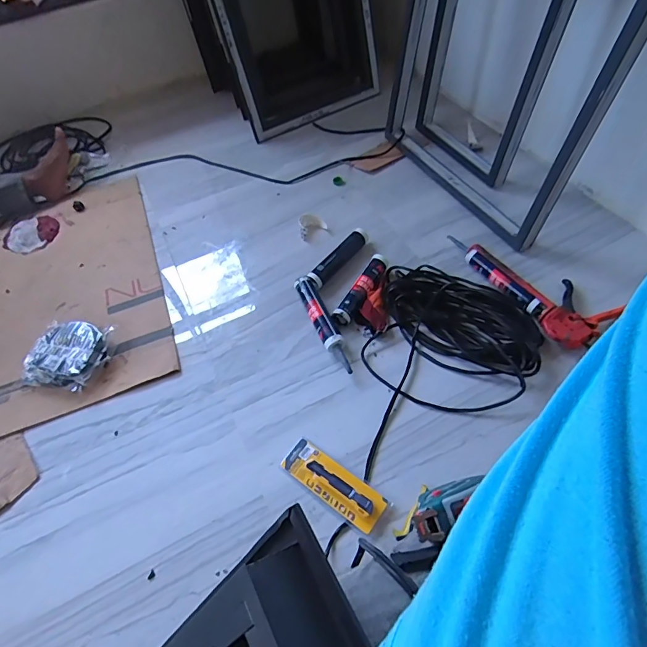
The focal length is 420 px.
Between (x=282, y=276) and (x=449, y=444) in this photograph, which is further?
(x=282, y=276)

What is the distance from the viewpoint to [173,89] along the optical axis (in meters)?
1.670

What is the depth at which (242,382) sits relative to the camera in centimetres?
95.2

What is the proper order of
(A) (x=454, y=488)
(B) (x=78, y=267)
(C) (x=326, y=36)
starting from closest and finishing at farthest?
(A) (x=454, y=488)
(B) (x=78, y=267)
(C) (x=326, y=36)

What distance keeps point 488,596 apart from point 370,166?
136.9 centimetres

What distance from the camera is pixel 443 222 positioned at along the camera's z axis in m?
1.194

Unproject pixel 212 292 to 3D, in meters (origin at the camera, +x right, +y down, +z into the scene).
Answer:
(-0.295, -0.083, 1.122)

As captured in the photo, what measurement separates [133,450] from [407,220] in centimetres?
91.7

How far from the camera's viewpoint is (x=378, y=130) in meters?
1.434

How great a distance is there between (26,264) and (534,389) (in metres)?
1.371

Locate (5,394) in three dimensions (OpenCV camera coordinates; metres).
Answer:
(-0.742, 0.165, 0.982)

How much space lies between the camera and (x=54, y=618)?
0.726m

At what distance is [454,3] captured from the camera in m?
1.222

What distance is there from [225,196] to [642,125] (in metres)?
1.120

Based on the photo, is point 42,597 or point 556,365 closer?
point 42,597

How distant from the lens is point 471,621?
0.099 meters

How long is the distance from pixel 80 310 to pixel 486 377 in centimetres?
101.9

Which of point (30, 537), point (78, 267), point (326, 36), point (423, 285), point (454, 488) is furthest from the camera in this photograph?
point (326, 36)

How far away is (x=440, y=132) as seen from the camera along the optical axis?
1372mm

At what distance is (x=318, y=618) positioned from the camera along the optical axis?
0.957ft

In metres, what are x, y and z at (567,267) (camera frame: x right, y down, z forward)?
(0.604, -0.140, 1.045)

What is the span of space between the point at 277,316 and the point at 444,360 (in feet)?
1.353

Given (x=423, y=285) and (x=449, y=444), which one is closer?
(x=449, y=444)
